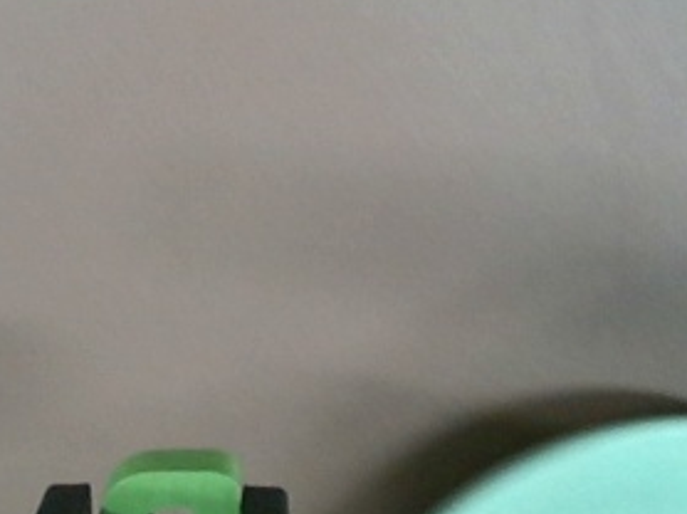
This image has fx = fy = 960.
the point at x=584, y=433 distance from viewpoint: 28.5 cm
the point at x=87, y=366 z distance from camera: 25.3 cm
Euclidean the point at x=675, y=181–the point at x=70, y=285: 16.6 cm
the point at x=70, y=285 depth (from camera): 24.7 cm
the point at x=1, y=384 depth: 24.9 cm
